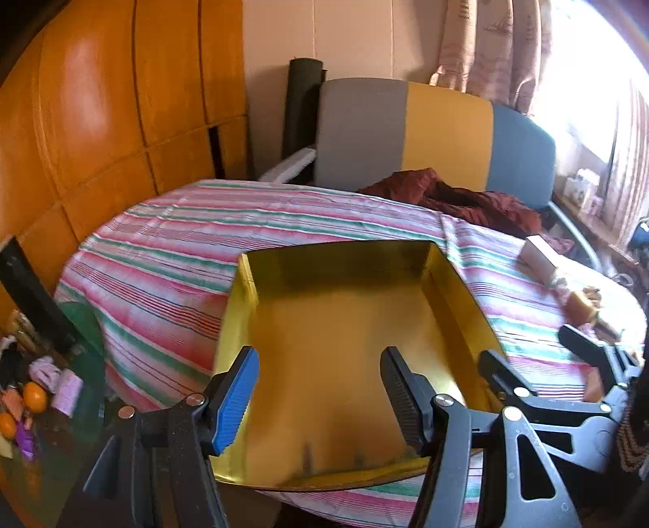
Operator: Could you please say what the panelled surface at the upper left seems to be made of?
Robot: Polished wood, it seems
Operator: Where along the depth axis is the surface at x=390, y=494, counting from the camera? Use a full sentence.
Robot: In camera coordinates, the surface at x=390, y=494 has a depth of 0.153 m.
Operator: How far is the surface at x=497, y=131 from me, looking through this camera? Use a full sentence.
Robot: The picture puts the surface at x=497, y=131 at a depth of 0.686 m.
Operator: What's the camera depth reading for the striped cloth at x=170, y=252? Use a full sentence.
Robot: The striped cloth at x=170, y=252 lies at roughly 0.418 m from the camera.
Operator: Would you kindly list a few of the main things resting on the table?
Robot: Gold tray, dark red cloth, striped tablecloth
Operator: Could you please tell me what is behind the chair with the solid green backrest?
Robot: The chair's backrest is actually grey, yellow and blue, with a pale wall and curtain behind it.
